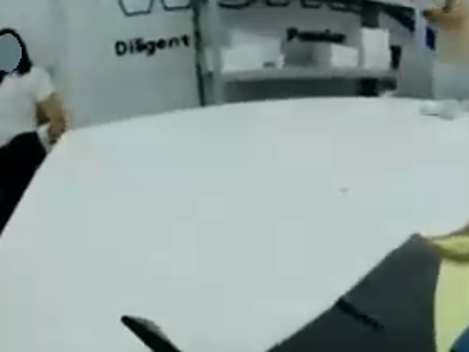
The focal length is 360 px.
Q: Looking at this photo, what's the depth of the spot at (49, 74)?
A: ~1.81 meters
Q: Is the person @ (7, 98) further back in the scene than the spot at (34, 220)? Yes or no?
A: Yes
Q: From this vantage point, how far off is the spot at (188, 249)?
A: ~0.37 meters
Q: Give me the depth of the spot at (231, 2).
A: ~2.43 meters
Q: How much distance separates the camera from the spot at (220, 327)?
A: ~0.27 meters
